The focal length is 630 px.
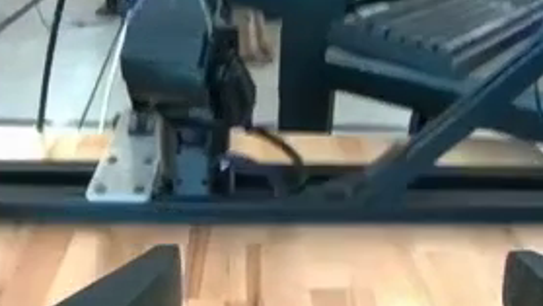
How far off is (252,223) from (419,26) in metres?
0.338

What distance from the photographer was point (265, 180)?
1.720 ft

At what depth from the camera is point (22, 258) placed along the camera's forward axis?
454mm

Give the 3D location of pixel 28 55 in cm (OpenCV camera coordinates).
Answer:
(-136.1, -54.4, 356.6)

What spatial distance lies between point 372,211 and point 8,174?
0.302 meters

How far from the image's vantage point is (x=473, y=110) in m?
0.475

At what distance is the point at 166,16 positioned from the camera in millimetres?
439

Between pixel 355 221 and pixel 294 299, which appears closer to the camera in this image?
pixel 294 299

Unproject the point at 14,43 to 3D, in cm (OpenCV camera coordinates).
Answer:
(-152.2, -64.6, 377.8)

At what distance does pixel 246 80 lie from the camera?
19.05 inches

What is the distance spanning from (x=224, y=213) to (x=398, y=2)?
16.88 inches

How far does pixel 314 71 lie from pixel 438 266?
370 millimetres

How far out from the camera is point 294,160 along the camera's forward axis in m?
0.527

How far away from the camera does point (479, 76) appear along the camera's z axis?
664 mm

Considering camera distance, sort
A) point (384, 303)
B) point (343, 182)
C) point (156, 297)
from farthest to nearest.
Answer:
1. point (343, 182)
2. point (384, 303)
3. point (156, 297)

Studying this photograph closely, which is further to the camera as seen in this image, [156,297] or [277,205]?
[277,205]

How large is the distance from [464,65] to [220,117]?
29.9 centimetres

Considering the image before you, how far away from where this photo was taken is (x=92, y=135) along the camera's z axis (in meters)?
0.636

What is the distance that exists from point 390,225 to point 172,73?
213 mm

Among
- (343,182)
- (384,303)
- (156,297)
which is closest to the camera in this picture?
(156,297)

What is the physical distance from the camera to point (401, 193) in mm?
524

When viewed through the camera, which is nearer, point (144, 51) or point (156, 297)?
point (156, 297)

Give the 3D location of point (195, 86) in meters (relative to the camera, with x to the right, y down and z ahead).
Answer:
(-0.053, -0.046, 0.444)
